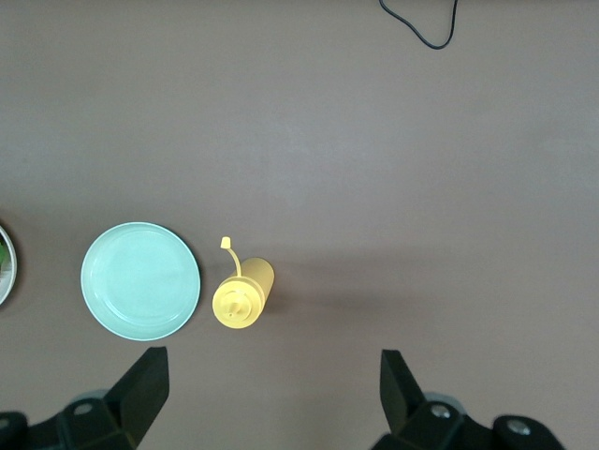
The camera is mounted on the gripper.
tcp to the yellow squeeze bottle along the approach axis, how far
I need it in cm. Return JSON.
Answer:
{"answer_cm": 27.2}
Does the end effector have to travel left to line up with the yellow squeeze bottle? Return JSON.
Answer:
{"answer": true}
